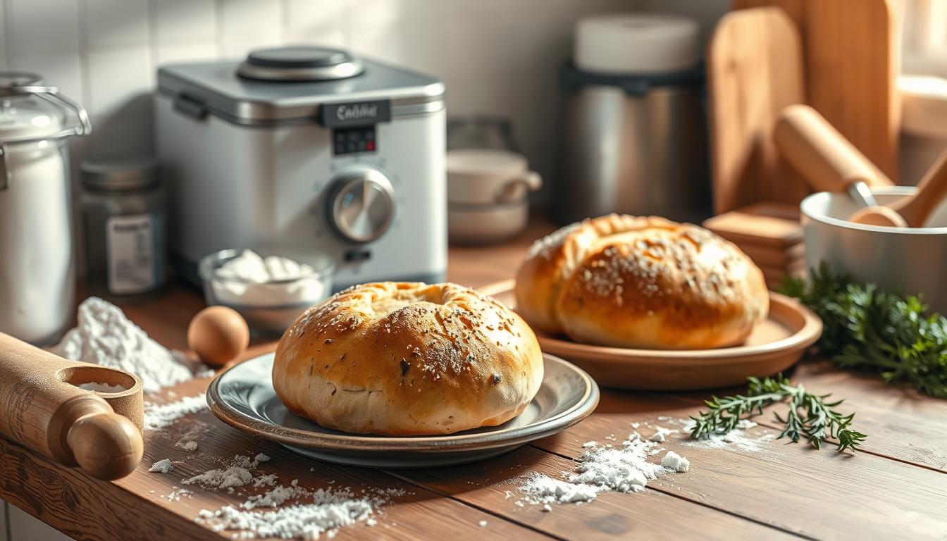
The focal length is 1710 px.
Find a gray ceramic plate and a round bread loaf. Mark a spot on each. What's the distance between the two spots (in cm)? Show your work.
Gray ceramic plate: pixel (369, 450), depth ≈ 107.2 cm
Round bread loaf: pixel (407, 360), depth ≈ 109.9 cm
Offset in the image plane ≈ 6.0 cm
Depth offset = 109.9 - 107.2 = 2.7 cm
Total distance = √(offset in the image plane² + depth offset²) = √(6.0² + 2.7²) = 6.6 cm
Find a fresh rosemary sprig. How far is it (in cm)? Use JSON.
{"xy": [795, 420], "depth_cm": 118.8}
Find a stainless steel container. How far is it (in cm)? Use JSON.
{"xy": [633, 121], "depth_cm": 175.6}
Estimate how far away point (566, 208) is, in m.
1.828
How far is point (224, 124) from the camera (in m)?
1.443
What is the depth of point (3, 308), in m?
1.309
